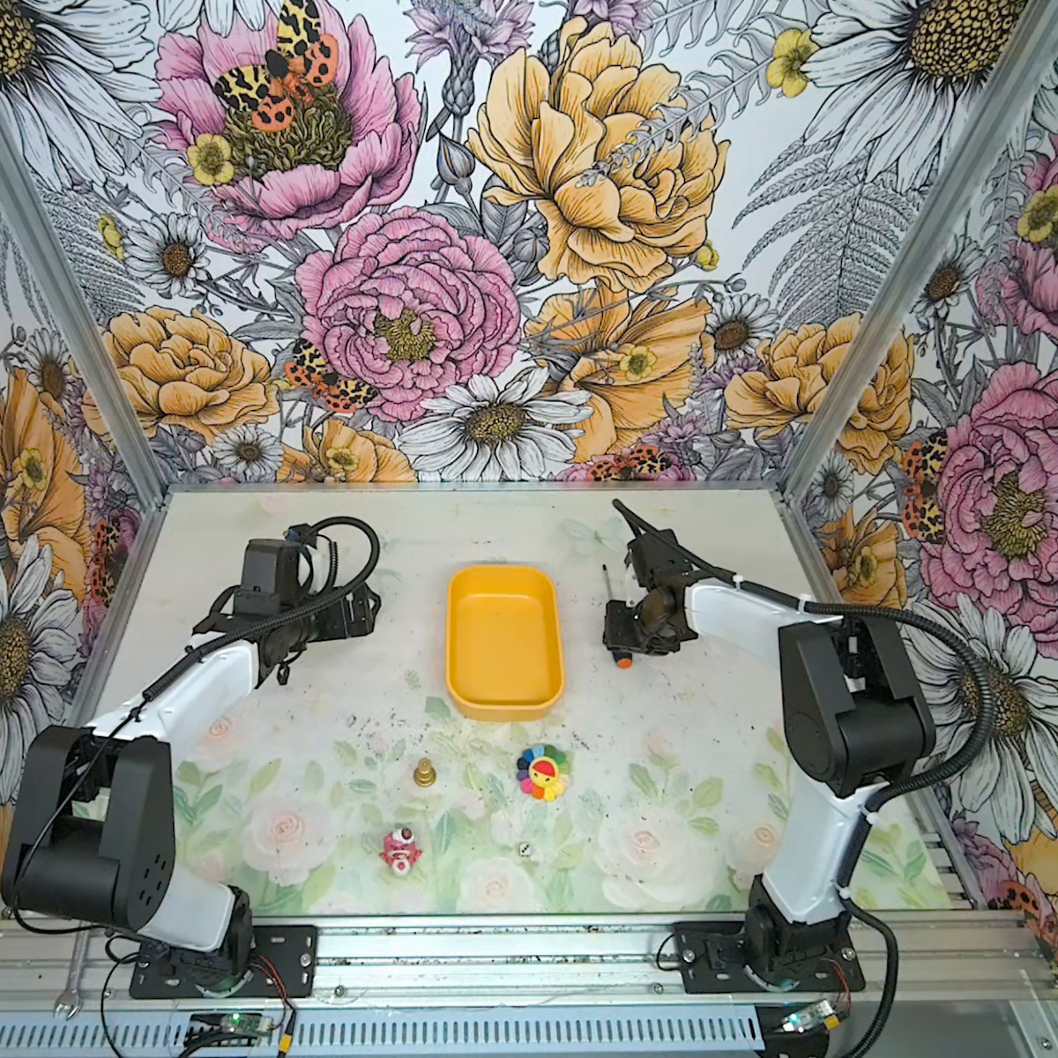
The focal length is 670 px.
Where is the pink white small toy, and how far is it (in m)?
(399, 852), 0.788 m
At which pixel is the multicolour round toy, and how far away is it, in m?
(543, 773), 0.883 m
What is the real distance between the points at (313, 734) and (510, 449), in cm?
60.4
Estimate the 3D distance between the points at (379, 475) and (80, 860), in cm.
90.3
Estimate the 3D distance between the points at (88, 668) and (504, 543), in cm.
70.0
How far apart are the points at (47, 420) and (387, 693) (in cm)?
62.1
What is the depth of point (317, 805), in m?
0.87
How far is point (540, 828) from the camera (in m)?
0.85
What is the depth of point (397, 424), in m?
1.18
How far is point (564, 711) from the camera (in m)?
0.96
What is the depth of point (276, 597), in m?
0.71
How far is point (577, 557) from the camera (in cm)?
115.3
